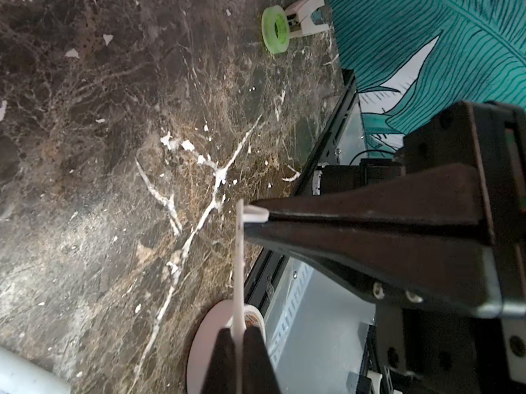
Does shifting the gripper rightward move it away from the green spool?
no
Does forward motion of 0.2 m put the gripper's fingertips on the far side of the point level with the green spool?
no
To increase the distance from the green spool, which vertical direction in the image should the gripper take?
down
